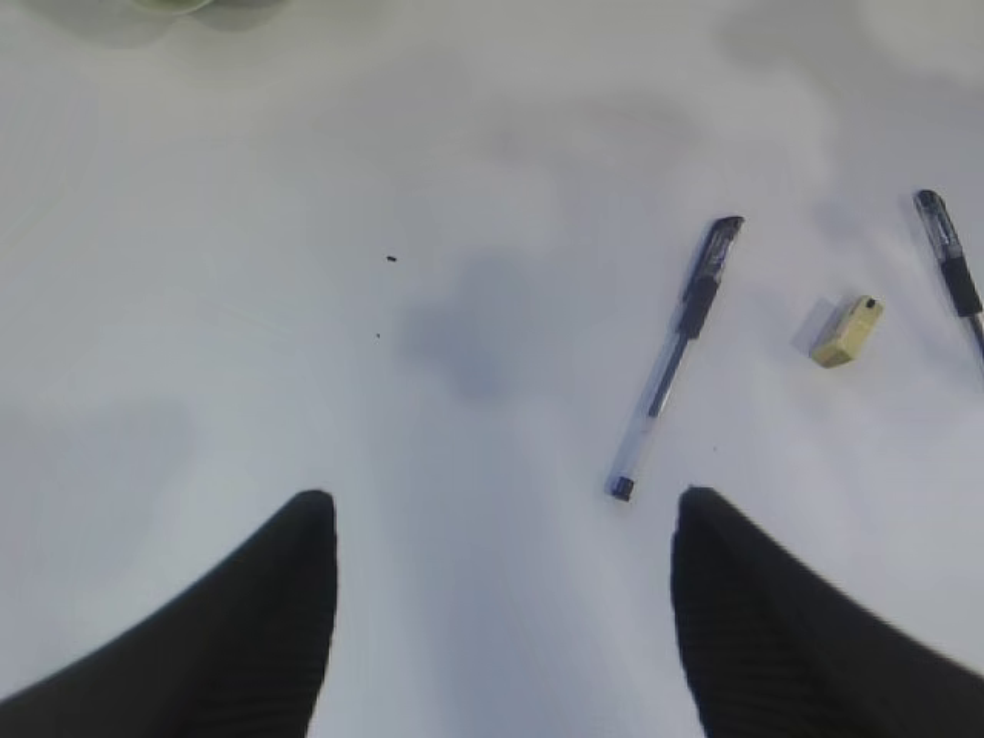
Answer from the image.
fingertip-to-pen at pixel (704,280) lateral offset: 9.6cm right.
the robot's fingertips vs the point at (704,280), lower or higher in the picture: Lower.
